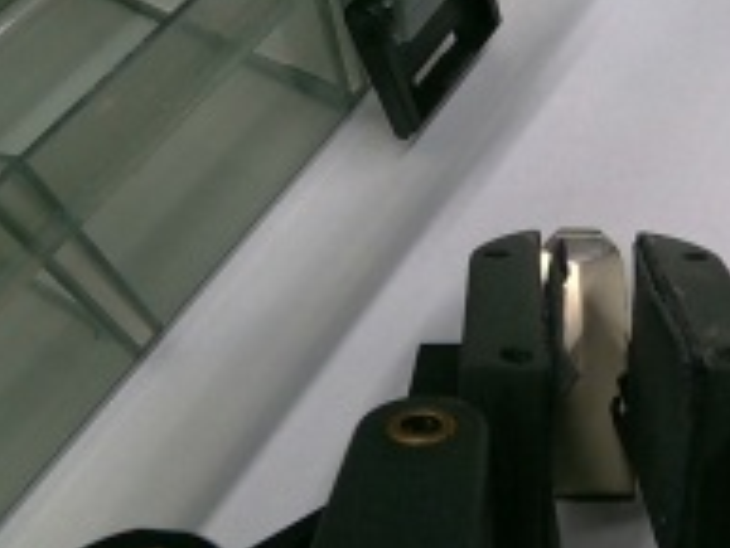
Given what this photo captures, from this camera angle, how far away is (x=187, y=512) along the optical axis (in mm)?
108

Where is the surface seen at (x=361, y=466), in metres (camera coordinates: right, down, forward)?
(0.000, 0.015, 0.065)

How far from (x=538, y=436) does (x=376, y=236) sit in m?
0.058

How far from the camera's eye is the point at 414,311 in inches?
4.61

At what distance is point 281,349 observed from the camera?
0.385 ft

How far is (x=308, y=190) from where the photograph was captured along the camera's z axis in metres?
0.130

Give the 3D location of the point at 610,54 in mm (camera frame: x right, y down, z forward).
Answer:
(41, -37, 135)

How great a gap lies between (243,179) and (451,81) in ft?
0.118

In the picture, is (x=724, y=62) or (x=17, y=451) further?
(x=724, y=62)

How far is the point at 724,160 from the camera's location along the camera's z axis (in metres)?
0.122

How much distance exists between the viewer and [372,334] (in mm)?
116

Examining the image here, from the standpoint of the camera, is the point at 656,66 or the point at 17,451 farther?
the point at 656,66

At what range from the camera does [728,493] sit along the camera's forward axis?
0.067 meters

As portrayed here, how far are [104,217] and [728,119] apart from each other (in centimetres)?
9.3

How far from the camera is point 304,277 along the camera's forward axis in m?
0.123

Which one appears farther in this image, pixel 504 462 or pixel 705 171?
pixel 705 171

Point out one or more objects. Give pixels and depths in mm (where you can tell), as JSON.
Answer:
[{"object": "black latch", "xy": [425, 35], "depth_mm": 123}, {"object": "clear box wall", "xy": [17, 232]}]
